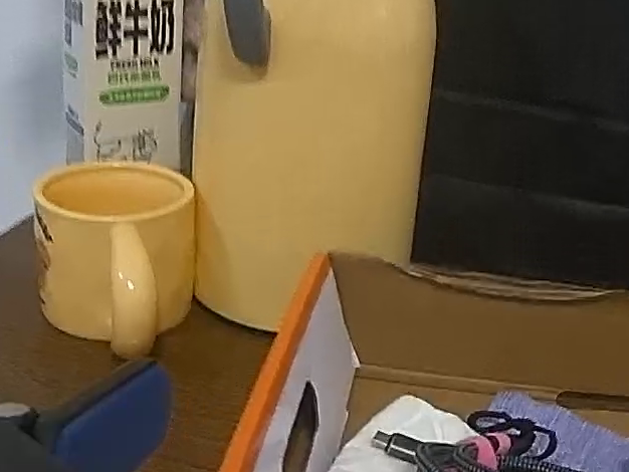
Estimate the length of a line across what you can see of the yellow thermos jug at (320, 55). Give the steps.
Physical span ≈ 13.0 cm
Edges: (202, 41), (431, 69)
Span in the image = √((431 − 202)² + (69 − 41)²) = 231 px
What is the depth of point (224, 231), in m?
0.415
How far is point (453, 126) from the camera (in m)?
0.534
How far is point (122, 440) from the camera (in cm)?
11.3
